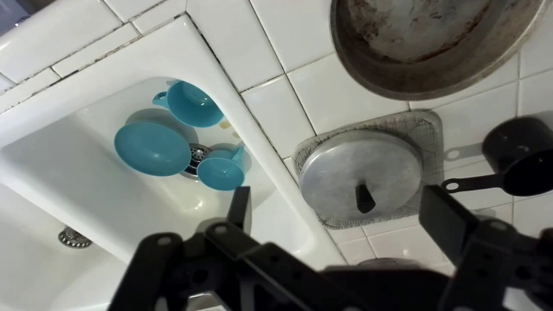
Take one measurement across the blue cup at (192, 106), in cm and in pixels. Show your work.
True size ≈ 9.5 cm
Endpoints: (167, 90), (217, 123)
Apparent size = sqrt((217 - 167)^2 + (123 - 90)^2) = 60 px
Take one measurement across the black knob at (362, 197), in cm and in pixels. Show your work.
True size ≈ 3.4 cm
Endpoints: (357, 186), (369, 211)
Apparent size = sqrt((369 - 357)^2 + (211 - 186)^2) = 28 px
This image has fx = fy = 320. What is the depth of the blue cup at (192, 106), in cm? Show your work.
Distance = focal length * true size / apparent size = 320 * 9.5 / 60 = 50.7 cm
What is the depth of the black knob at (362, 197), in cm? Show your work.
Distance = focal length * true size / apparent size = 320 * 3.4 / 28 = 38.9 cm
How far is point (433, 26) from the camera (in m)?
0.295
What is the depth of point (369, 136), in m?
0.357
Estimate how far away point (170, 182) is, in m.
0.731
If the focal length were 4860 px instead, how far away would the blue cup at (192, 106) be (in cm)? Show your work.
Distance = focal length * true size / apparent size = 4860 * 9.5 / 60 = 769.5 cm
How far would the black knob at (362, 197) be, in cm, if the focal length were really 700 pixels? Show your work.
Distance = focal length * true size / apparent size = 700 * 3.4 / 28 = 85.0 cm
